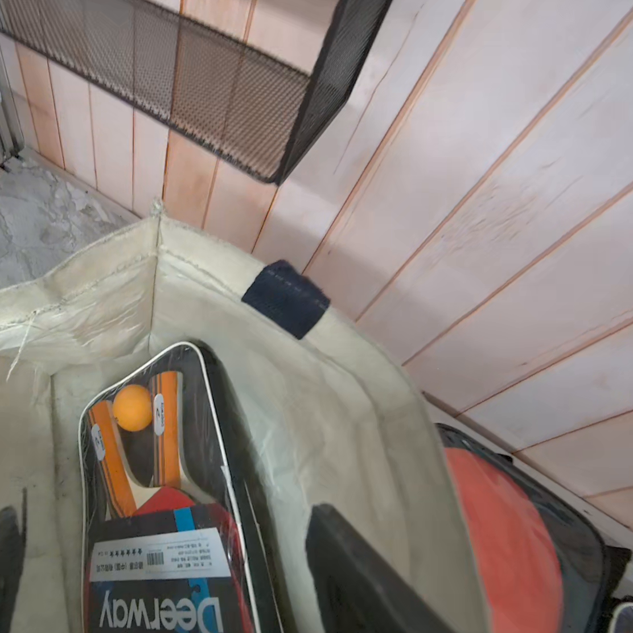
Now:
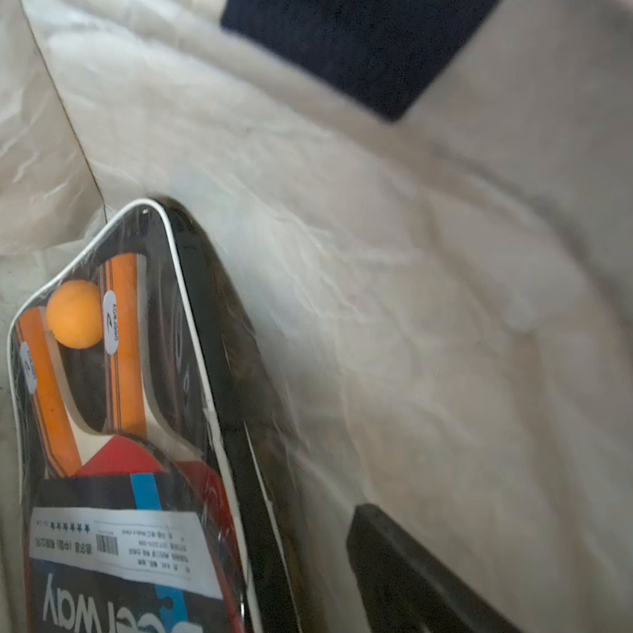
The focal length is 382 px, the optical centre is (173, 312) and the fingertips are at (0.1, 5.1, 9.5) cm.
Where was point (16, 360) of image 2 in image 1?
[87, 437]
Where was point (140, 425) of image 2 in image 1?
[176, 481]
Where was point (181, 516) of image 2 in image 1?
[207, 531]
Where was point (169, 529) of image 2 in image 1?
[199, 541]
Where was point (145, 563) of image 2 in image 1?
[182, 565]
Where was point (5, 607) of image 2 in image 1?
[65, 622]
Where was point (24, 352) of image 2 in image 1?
[95, 431]
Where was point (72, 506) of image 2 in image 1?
[128, 537]
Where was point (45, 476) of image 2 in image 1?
[107, 519]
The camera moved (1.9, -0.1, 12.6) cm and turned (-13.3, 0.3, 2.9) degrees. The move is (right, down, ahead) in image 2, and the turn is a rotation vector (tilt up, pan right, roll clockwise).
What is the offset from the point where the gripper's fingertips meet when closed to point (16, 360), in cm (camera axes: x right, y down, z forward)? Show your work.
In image 1: (87, 437)
Lens distortion: small
With the camera's turn undone = (87, 437) rotated by (13.3, -0.3, -2.9) degrees = (93, 348)
Shift in x = 93 − 16 = 77 px
Pixels from centre = 93 − 173 = -80 px
Depth = (focal length × move right − pixels from centre × move ahead) / shift = (382 × 1.9 − (-80) × 12.6) / 77 = (725.8 − (-1008)) / 77 = 1733.8 / 77 = 22.5 cm
Right of the camera ≈ -9.2 cm
Down from the camera ≈ 2.7 cm
Offset = (right, down, depth) − fingertips = (-9.2, 2.7, 22.5) − (0.1, 5.1, 9.5) = (-9.3, -2.4, 13.0) cm
Between the fingers? no
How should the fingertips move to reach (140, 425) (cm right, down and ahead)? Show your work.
In image 1: (176, 481)
Lens distortion: small, but non-square pixels can throw off triangulation
Depth ≈ 15.6 cm
Right of the camera ≈ -1.3 cm
Down from the camera ≈ 4.3 cm
Offset = (right, down, depth) − fingertips = (-1.3, 4.3, 15.6) − (0.1, 5.1, 9.5) = (-1.4, -0.8, 6.1) cm
Between the fingers? no
